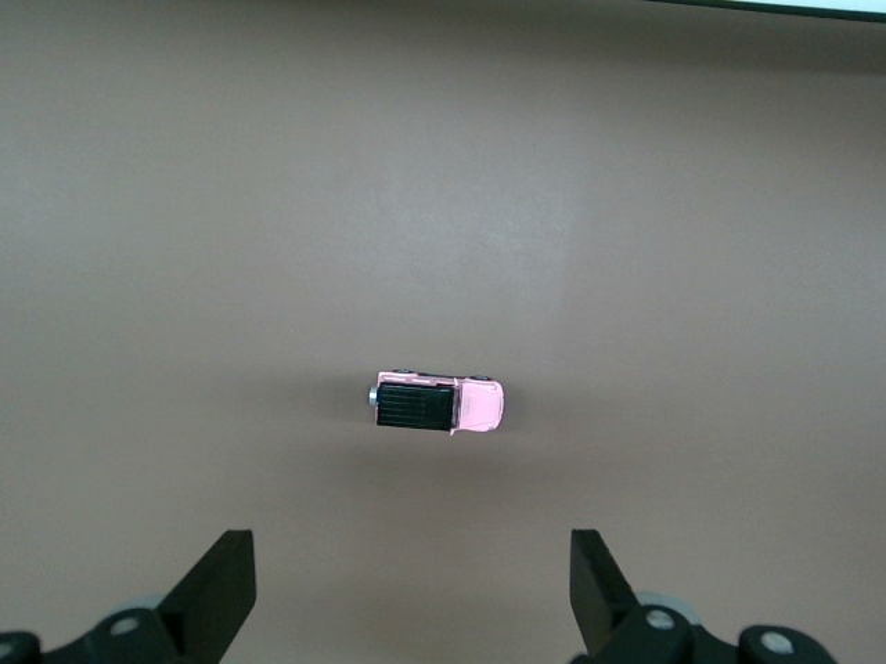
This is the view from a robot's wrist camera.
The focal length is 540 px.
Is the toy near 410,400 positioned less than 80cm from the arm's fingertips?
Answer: yep
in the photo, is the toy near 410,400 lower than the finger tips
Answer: nope
